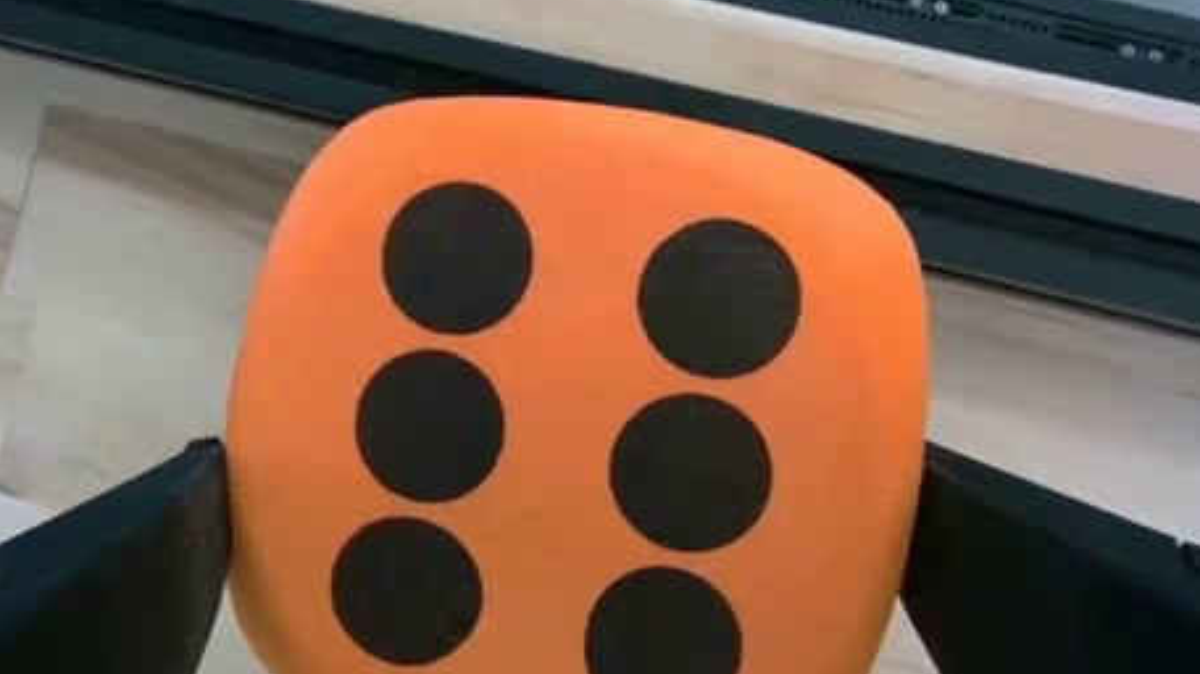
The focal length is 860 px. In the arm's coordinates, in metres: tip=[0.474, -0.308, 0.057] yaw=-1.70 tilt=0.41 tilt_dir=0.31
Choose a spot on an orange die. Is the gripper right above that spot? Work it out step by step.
Orange die: at (580, 390)
Spot straight below the gripper: (574, 494)
Error right in the image: about 0.001 m
Error up in the image: about 0.013 m
Image right, in the arm's axes = (cos(yaw), sin(yaw)) = (cos(-1.70), sin(-1.70)) = (-0.129, -0.992)
Image up, in the arm's axes = (-sin(yaw), cos(yaw)) = (0.992, -0.129)
Move = error right * image right + error up * image up = 0.001 * (-0.129, -0.992) + 0.013 * (0.992, -0.129) = (0.013, -0.003) m
Goal = tip + move = (0.474, -0.308) + (0.013, -0.003) = (0.487, -0.311) m
Distance to move = sqrt(0.013^2 + (-0.003)^2) = 0.013 m
Lined up (within 0.02 m)? 0.013 < 0.02, so yes
